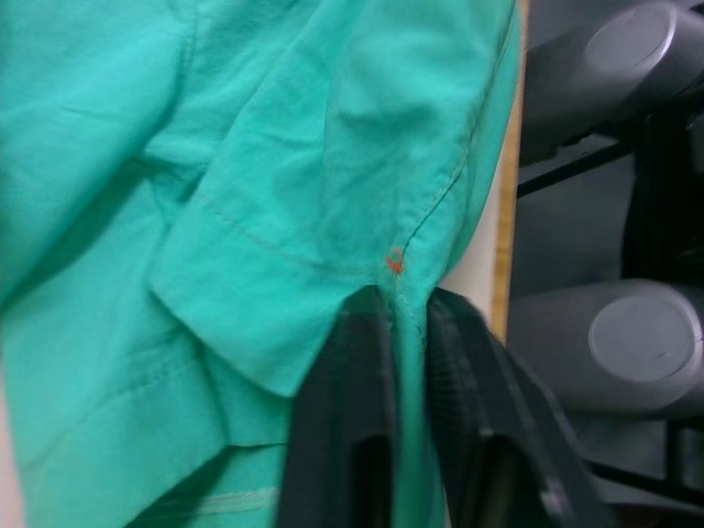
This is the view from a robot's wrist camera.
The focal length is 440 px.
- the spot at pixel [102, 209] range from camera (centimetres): 12
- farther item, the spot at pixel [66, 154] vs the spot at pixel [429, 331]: spot at pixel [66, 154]
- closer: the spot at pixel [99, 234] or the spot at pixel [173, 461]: spot at pixel [173, 461]
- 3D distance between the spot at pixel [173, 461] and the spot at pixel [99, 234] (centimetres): 6
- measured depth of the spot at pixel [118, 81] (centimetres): 12
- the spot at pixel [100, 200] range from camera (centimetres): 12
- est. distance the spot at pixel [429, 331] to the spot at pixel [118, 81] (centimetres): 11
